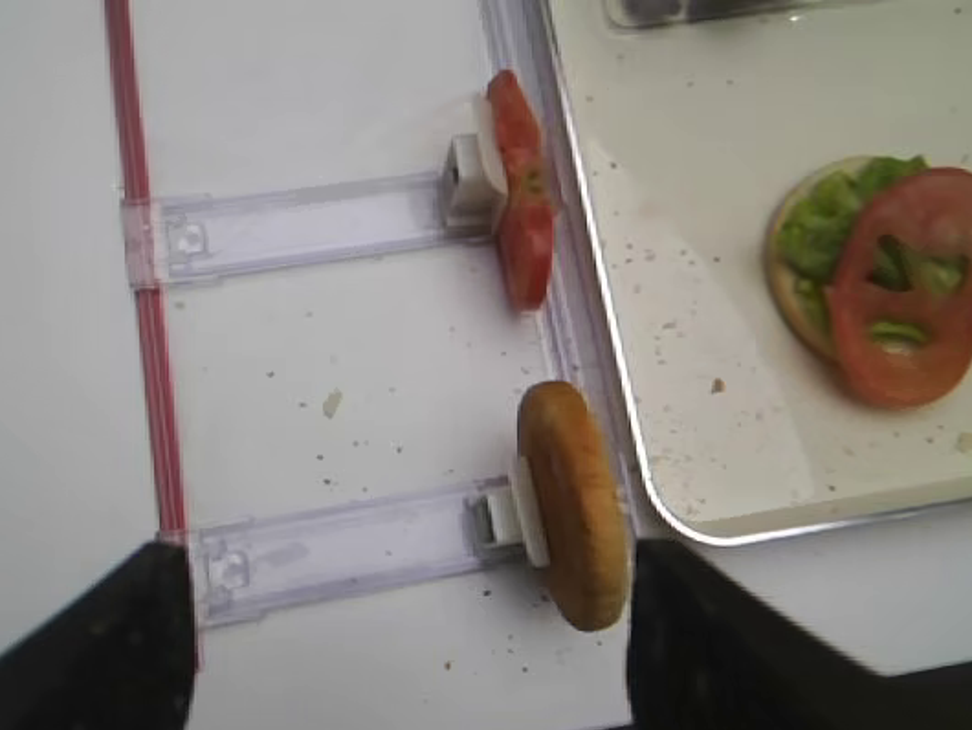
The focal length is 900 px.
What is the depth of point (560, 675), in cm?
35.1
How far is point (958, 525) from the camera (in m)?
0.371
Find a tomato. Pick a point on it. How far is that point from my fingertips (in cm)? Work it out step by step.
Where the fingertips would meet: pixel (412, 604), depth ≈ 12.1 cm
Tomato: pixel (936, 211), depth ≈ 34.8 cm
Forward = object depth − fingertip depth = 34.8 − 12.1 = 22.7 cm
Right of the fingertips ≈ 20.3 cm
Down from the fingertips ≈ -9.9 cm
Straight-line distance = √(forward² + right² + down²) = √(22.7² + 20.3² + (-9.9)²) = 32.0 cm
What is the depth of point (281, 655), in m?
0.346
